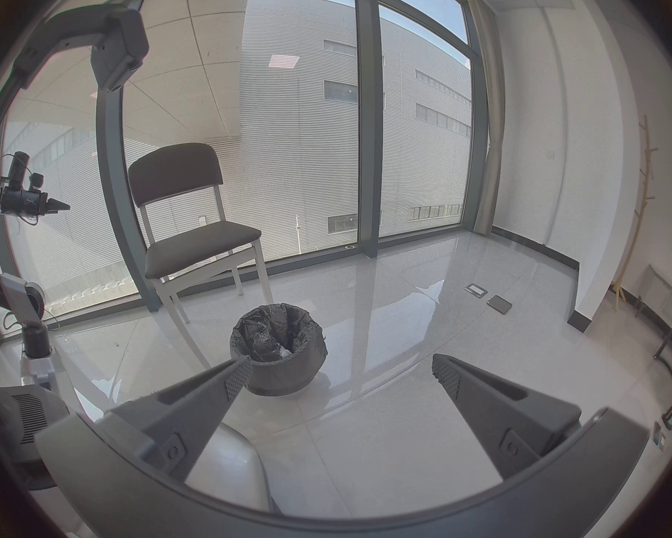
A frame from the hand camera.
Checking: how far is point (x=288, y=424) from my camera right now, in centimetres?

About 46.3 centimetres from the camera.

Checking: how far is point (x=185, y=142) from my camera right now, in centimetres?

About 71.0 centimetres from the camera.

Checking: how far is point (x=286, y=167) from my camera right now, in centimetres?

About 101.6 centimetres from the camera.

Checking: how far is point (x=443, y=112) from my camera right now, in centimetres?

About 124.9 centimetres from the camera.

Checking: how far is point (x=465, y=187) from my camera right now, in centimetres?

About 178.9 centimetres from the camera.

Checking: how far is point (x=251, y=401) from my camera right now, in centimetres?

About 51.9 centimetres from the camera.

